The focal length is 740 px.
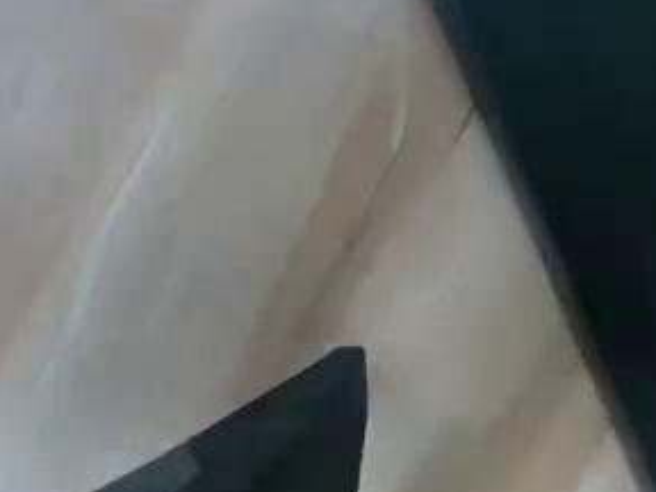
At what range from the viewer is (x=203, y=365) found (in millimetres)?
123

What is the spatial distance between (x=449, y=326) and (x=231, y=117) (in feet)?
0.163

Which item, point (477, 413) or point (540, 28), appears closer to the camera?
point (540, 28)

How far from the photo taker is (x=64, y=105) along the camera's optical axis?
11.1 centimetres

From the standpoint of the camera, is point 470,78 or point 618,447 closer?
point 470,78

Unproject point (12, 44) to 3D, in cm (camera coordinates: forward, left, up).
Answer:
(10.8, 4.1, 2.7)

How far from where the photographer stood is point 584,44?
0.357ft

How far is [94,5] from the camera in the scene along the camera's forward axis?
10.8 cm

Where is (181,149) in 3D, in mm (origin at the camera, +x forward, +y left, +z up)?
(114, 21, 14)

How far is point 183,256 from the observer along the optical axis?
0.118m

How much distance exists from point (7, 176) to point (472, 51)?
0.068 meters

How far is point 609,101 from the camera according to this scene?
4.39 inches

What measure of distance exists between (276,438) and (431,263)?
5.4 cm

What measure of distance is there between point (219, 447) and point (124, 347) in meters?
0.050

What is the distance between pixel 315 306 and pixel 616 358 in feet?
0.176

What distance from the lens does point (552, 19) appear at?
0.353ft

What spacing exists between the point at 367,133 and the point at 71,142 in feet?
0.137

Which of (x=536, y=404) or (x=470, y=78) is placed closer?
(x=470, y=78)

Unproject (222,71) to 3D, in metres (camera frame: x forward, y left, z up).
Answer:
(0.112, 0.015, 0.025)

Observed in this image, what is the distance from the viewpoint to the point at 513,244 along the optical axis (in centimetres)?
12.4

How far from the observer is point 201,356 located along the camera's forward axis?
122mm
